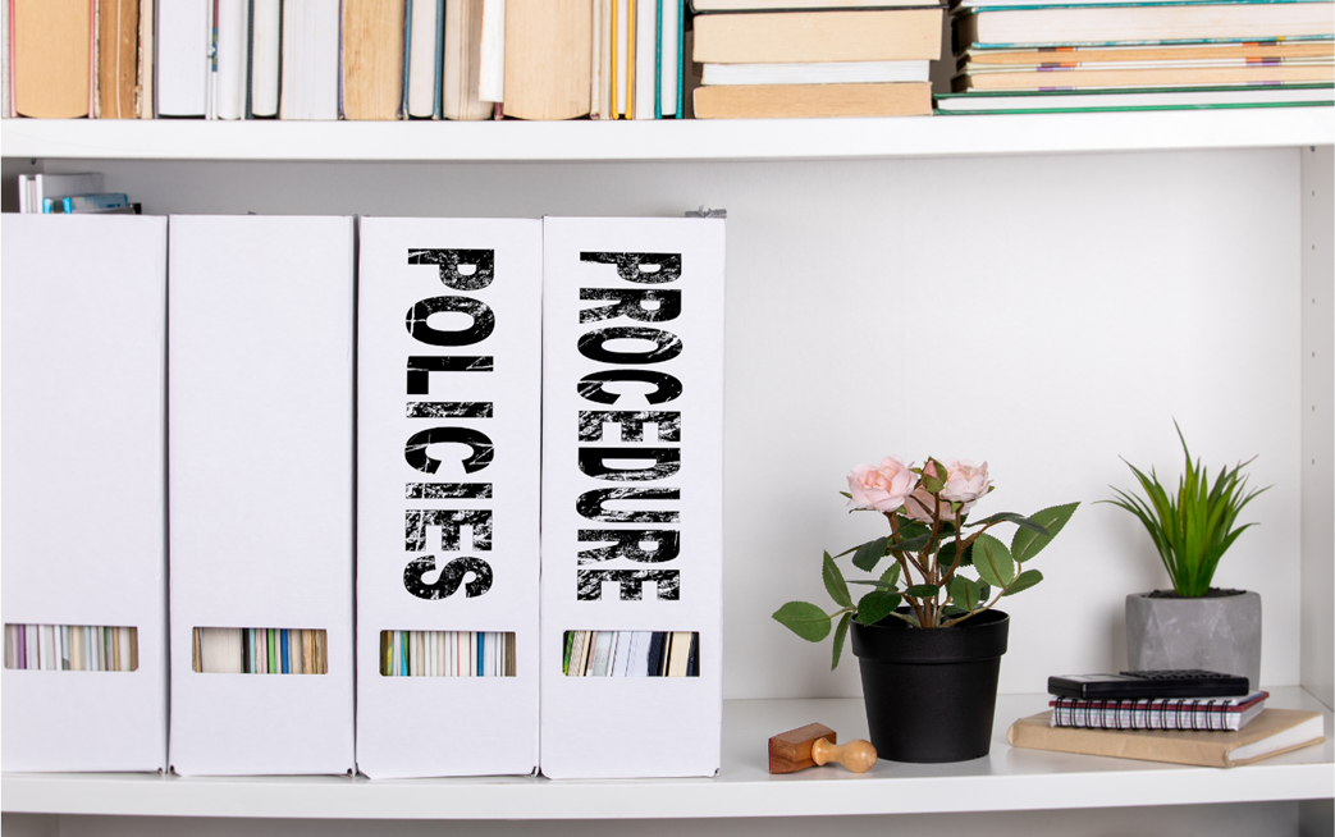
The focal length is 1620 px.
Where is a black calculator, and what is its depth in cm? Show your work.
Pixel: (1147, 685)
Endpoints: (1048, 685), (1248, 685)
Size in the image = 1248 - 1048 = 200 px
Actual size ≈ 11.8 cm
Depth = focal length × actual size / size in the image = 1620 × 11.8 / 200 = 95.6 cm
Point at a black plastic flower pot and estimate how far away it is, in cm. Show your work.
Pixel: (931, 686)
Endpoints: (873, 745), (1002, 613)
Size in the image = √((1002 - 873)² + (745 - 613)²) = 185 px
Actual size ≈ 10.6 cm
Depth = focal length × actual size / size in the image = 1620 × 10.6 / 185 = 92.8 cm
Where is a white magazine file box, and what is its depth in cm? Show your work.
Pixel: (632, 486)
Endpoints: (632, 222), (632, 774)
Size in the image = 774 - 222 = 552 px
Actual size ≈ 30.4 cm
Depth = focal length × actual size / size in the image = 1620 × 30.4 / 552 = 89.2 cm
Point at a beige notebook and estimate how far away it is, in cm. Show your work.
Pixel: (1176, 741)
Endpoints: (1011, 741), (1324, 739)
Size in the image = √((1324 - 1011)² + (741 - 739)²) = 313 px
Actual size ≈ 18.0 cm
Depth = focal length × actual size / size in the image = 1620 × 18.0 / 313 = 93.2 cm
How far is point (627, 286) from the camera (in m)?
0.886
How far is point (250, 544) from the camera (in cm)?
89.1
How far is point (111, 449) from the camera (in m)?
0.890
